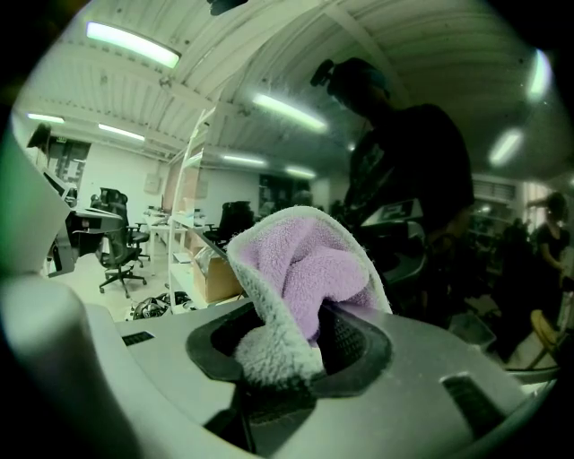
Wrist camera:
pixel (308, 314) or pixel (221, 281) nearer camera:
pixel (308, 314)
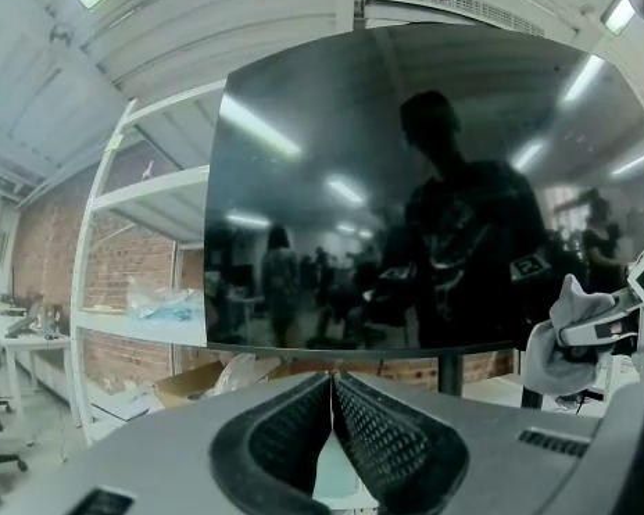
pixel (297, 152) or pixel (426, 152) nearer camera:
pixel (426, 152)
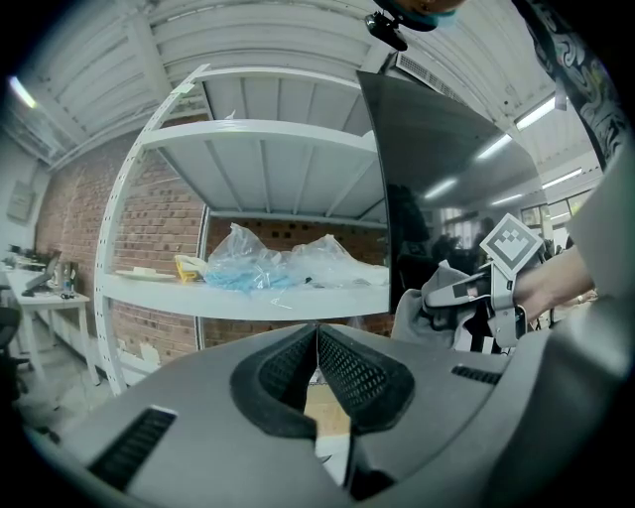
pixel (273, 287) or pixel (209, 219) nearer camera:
pixel (273, 287)
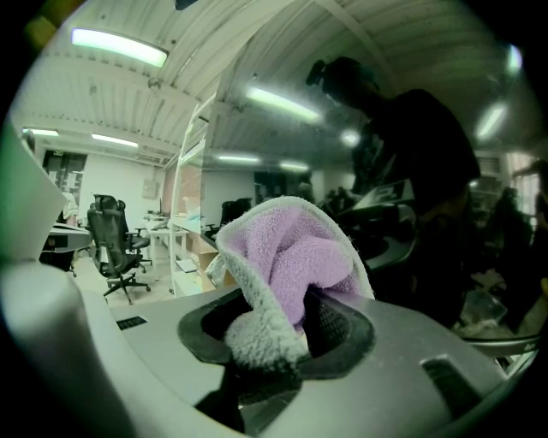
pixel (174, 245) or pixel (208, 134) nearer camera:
pixel (208, 134)
